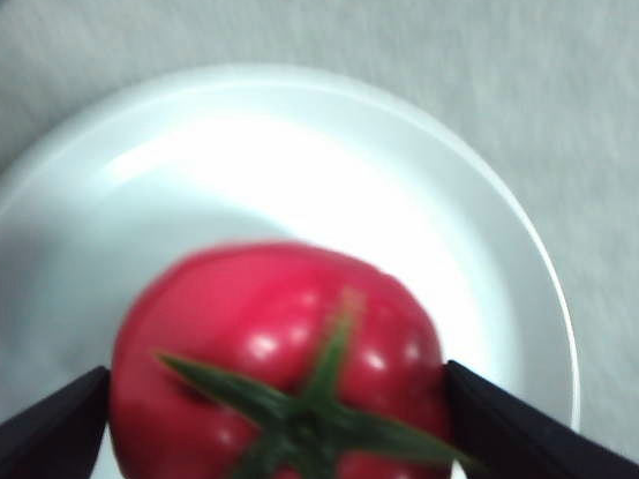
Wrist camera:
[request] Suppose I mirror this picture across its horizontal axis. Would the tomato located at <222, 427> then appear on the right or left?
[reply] Left.
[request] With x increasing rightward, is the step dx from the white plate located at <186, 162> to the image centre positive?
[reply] Yes.
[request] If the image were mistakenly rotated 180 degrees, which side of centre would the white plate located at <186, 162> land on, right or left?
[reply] Right.
